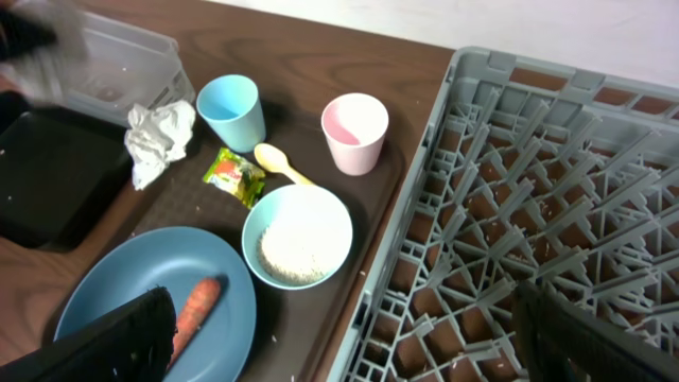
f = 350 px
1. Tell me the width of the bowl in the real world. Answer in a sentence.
For the bowl, the width is 12.1 cm.
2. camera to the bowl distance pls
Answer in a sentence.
The depth of the bowl is 41.4 cm.
